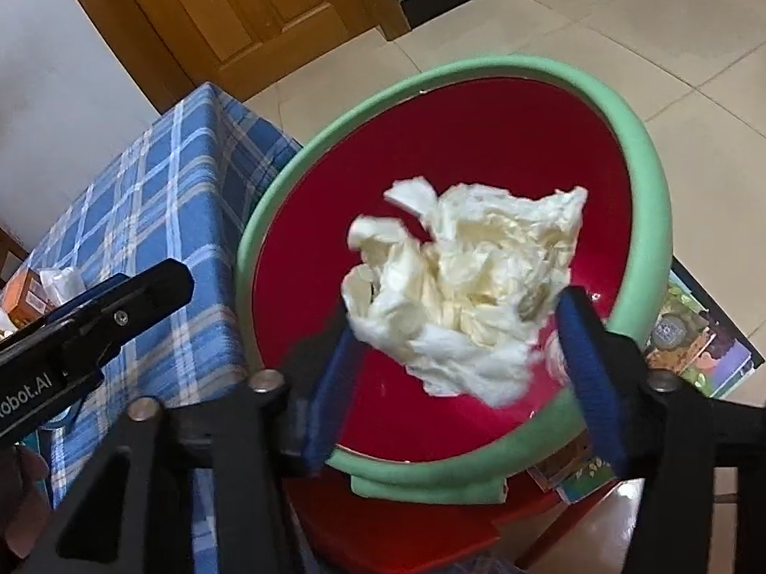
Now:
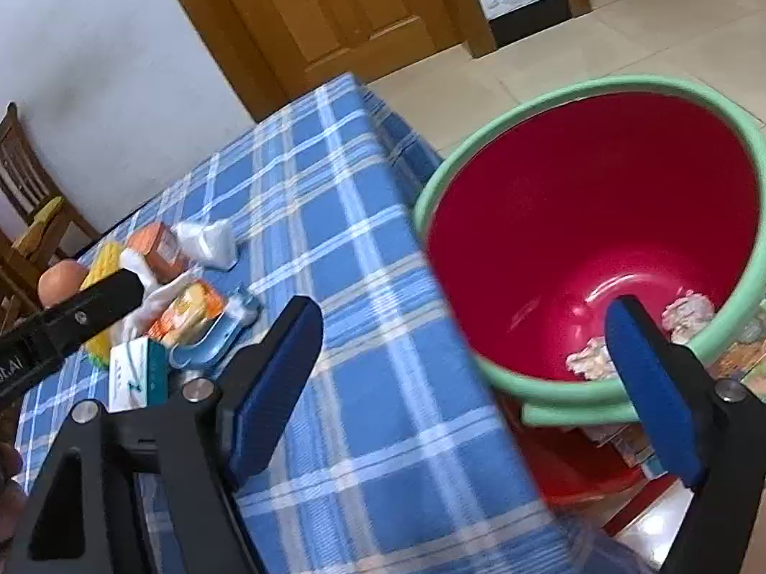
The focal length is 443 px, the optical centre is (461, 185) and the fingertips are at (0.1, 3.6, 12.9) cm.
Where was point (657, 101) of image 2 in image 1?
[517, 85]
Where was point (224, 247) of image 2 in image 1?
[73, 294]
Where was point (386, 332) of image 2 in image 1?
[184, 399]
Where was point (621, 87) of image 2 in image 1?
[476, 72]
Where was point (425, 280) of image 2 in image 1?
[220, 339]
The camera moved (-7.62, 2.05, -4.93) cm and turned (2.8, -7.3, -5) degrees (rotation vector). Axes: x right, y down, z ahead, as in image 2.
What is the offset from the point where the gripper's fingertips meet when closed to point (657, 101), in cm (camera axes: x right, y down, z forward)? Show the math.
Match in image 1: (517, 85)
Lens distortion: too large to triangulate
Depth ≈ 30.4 cm
Right of the camera ≈ 14.7 cm
Down from the camera ≈ -6.3 cm
From the fingertips = (right, down, depth) - fingertips = (14.7, -6.3, 30.4) - (0.1, 3.6, 12.9) = (14.6, -9.9, 17.5) cm
Between the fingers? no
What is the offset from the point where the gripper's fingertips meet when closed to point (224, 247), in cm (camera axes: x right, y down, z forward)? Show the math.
Match in image 1: (73, 294)
Lens distortion: too large to triangulate
Depth ≈ 29.8 cm
Right of the camera ≈ -17.9 cm
Down from the camera ≈ 4.7 cm
From the fingertips = (right, down, depth) - fingertips = (-17.9, 4.7, 29.8) - (0.1, 3.6, 12.9) = (-18.0, 1.1, 16.9) cm
Between the fingers? no
